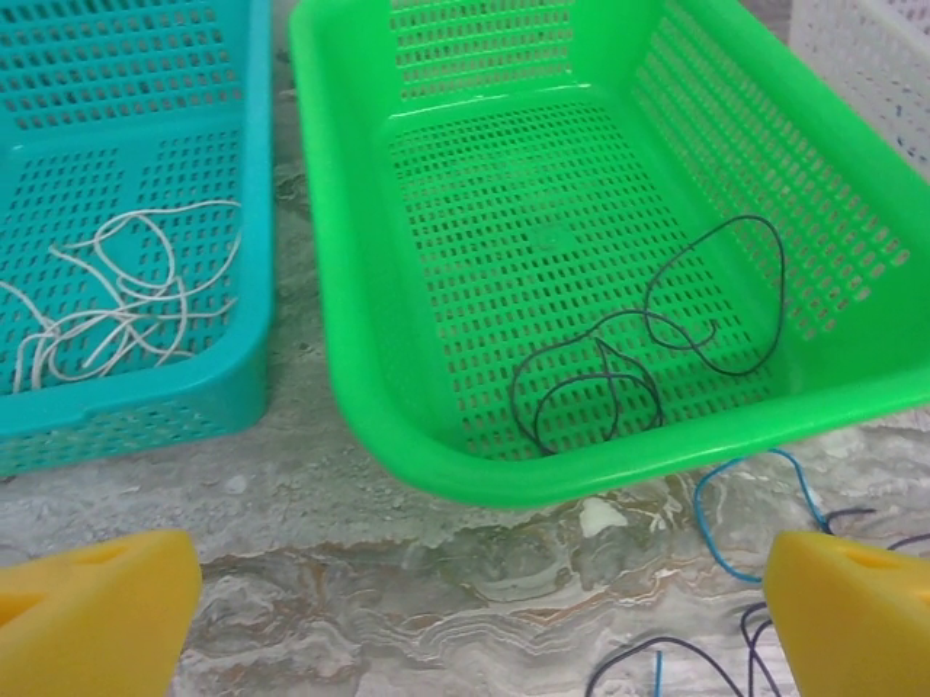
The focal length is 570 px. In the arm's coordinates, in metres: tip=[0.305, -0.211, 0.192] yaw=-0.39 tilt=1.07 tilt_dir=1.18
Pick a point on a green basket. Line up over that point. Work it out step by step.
Green basket: pixel (515, 156)
Spot straight below the gripper: (483, 681)
Offset right in the image: about 0.026 m
Offset up in the image: about 0.324 m
Image right, in the arm's axes = (cos(yaw), sin(yaw)) = (cos(-0.39), sin(-0.39)) = (0.925, -0.380)
Image up, in the arm's axes = (-sin(yaw), cos(yaw)) = (0.380, 0.925)
Move = offset right * image right + offset up * image up = 0.026 * (0.925, -0.380) + 0.324 * (0.380, 0.925) = (0.147, 0.290) m
New position = tip + move = (0.305, -0.211) + (0.147, 0.290) = (0.452, 0.079) m
Length of the move = sqrt(0.147^2 + 0.290^2) = 0.325 m
Lined up before the move (within 0.02 m)? 0.325 >= 0.02, so no
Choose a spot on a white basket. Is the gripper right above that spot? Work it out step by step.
White basket: pixel (866, 47)
Spot straight below the gripper: (483, 681)
Offset right in the image: about 0.233 m
Offset up in the image: about 0.320 m
Image right, in the arm's axes = (cos(yaw), sin(yaw)) = (cos(-0.39), sin(-0.39)) = (0.925, -0.380)
Image up, in the arm's axes = (-sin(yaw), cos(yaw)) = (0.380, 0.925)
Move = offset right * image right + offset up * image up = 0.233 * (0.925, -0.380) + 0.320 * (0.380, 0.925) = (0.337, 0.207) m
New position = tip + move = (0.305, -0.211) + (0.337, 0.207) = (0.642, -0.004) m
Length of the move = sqrt(0.337^2 + 0.207^2) = 0.395 m
Lined up (within 0.02 m)? 0.395 >= 0.02, so no
